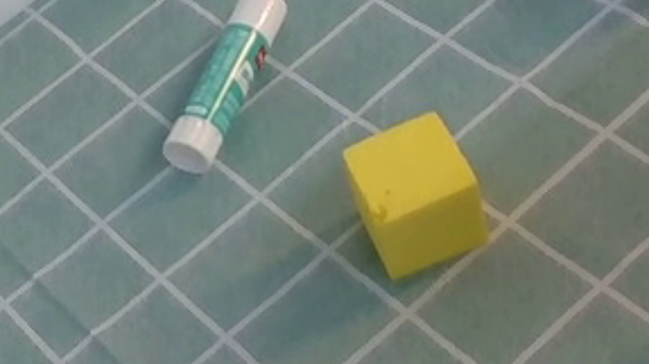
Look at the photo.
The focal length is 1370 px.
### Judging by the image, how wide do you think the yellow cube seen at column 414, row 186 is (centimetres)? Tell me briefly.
Roughly 3.7 cm.

